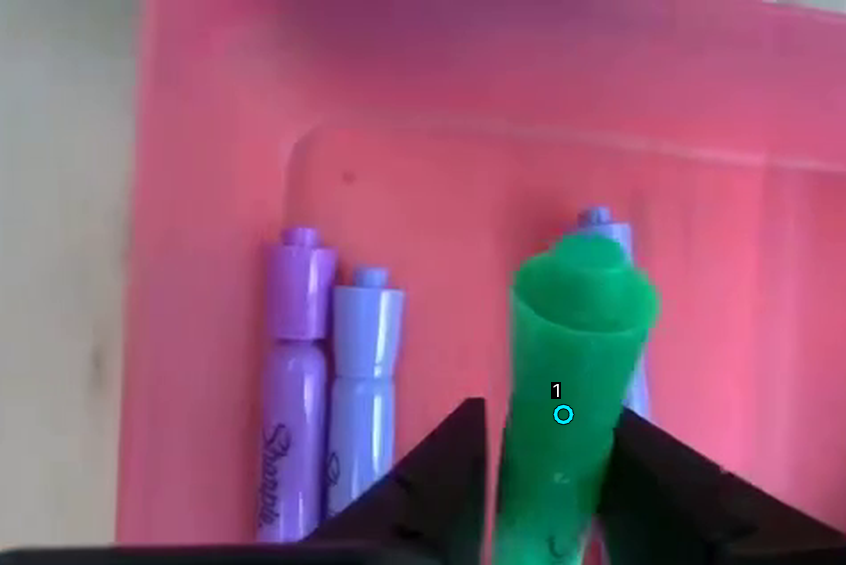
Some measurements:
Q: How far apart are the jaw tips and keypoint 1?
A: 3 centimeters
